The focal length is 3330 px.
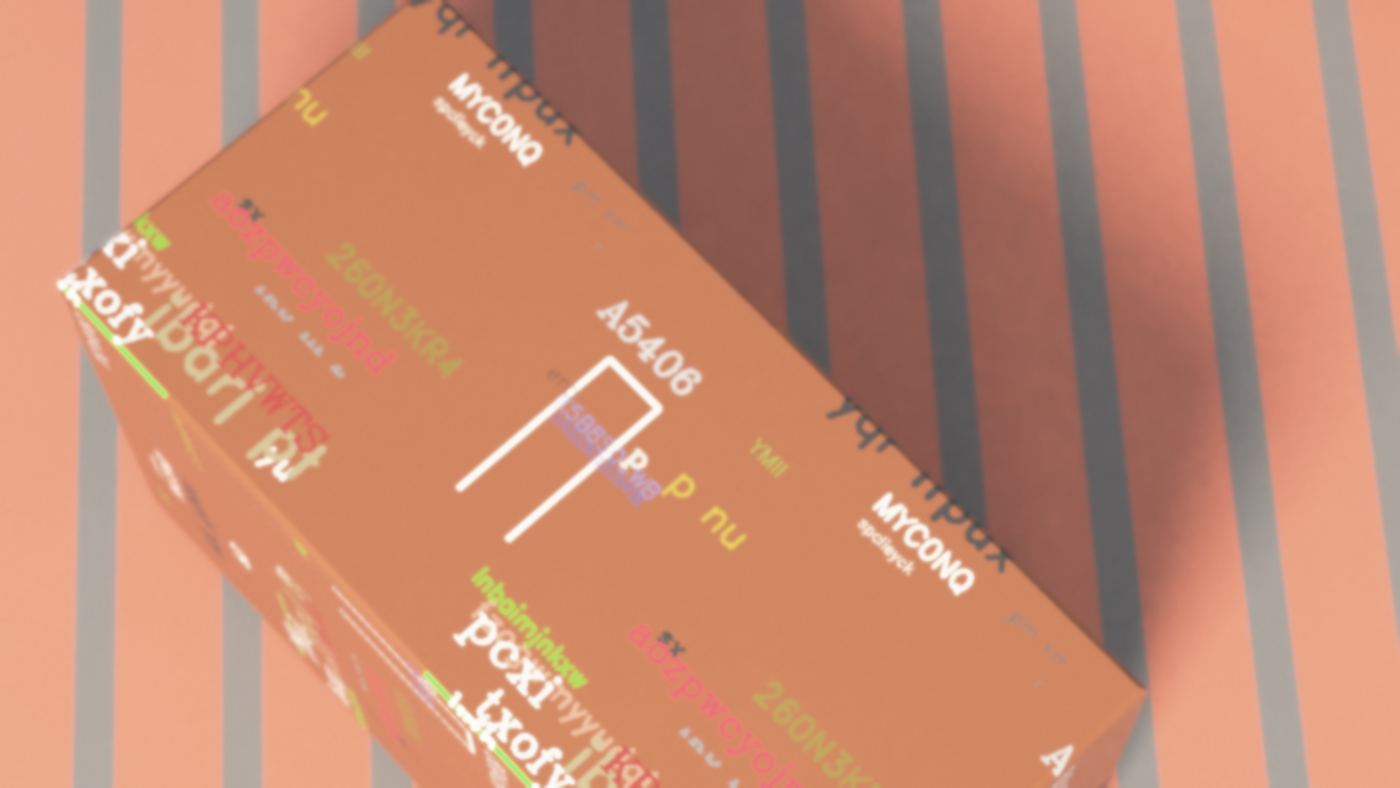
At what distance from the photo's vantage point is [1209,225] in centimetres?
46.3

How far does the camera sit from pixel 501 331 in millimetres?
376

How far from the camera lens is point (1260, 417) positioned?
452 millimetres

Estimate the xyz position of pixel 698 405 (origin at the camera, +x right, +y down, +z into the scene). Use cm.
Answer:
(0.0, 0.1, 37.3)

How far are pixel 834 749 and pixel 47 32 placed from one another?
0.182m

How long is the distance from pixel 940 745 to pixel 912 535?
0.079 feet

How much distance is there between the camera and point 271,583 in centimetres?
41.0

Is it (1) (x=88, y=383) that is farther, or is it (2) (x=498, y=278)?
(1) (x=88, y=383)

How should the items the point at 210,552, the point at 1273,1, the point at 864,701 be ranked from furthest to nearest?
1. the point at 1273,1
2. the point at 210,552
3. the point at 864,701

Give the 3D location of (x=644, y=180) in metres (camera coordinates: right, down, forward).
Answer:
(-0.008, -0.030, 0.466)

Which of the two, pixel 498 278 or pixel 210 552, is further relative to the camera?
pixel 210 552

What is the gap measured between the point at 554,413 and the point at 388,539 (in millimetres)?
23

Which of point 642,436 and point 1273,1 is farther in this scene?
point 1273,1

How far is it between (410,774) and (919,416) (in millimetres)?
84

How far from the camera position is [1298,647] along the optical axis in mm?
440

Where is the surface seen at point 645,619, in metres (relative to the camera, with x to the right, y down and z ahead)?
(-0.006, 0.025, 0.363)

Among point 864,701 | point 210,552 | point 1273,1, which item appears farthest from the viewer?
point 1273,1

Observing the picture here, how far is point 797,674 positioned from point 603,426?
36mm

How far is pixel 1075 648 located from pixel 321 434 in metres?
0.087

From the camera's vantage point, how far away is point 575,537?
36.7cm

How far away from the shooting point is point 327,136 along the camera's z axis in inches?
15.16

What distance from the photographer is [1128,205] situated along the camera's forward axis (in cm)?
46.4

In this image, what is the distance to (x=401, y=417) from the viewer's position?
0.372 m
